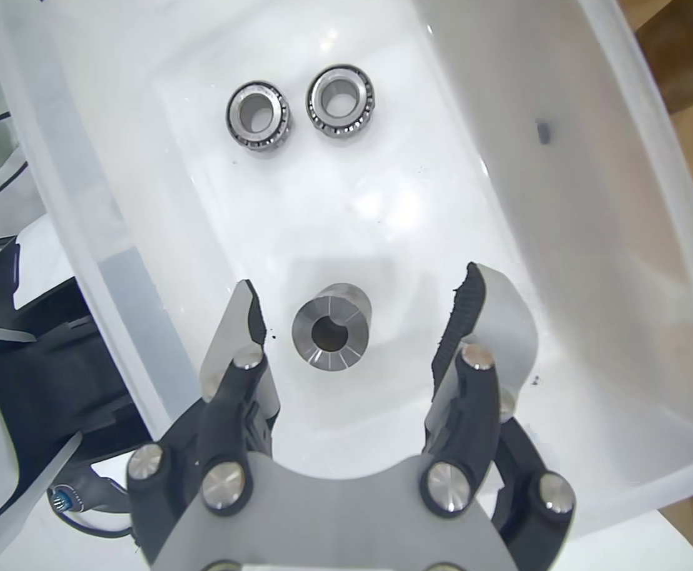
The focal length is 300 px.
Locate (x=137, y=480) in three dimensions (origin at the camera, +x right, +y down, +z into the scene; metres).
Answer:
(-0.049, 0.046, 0.068)

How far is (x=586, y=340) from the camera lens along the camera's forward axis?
15.1 centimetres

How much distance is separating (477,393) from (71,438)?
25.57 inches

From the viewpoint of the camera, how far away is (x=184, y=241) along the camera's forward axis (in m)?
0.197

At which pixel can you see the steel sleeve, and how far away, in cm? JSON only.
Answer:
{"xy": [332, 334], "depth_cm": 14.2}

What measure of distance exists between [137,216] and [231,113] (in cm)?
9.7

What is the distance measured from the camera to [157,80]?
0.604 feet

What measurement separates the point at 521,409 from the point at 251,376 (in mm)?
178

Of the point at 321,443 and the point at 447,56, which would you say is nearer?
the point at 447,56

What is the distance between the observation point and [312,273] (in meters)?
0.190

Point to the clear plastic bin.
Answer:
(615, 213)

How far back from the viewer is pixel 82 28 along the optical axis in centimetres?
13.6

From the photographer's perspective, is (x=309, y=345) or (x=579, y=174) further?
(x=309, y=345)

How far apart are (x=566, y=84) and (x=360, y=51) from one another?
121mm

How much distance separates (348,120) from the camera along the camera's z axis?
0.160 m

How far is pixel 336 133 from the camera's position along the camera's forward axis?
0.164 meters

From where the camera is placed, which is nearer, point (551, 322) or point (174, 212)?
point (551, 322)

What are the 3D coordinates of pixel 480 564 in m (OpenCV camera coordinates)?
(0.023, 0.047, 0.047)

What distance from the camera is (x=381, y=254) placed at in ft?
0.601
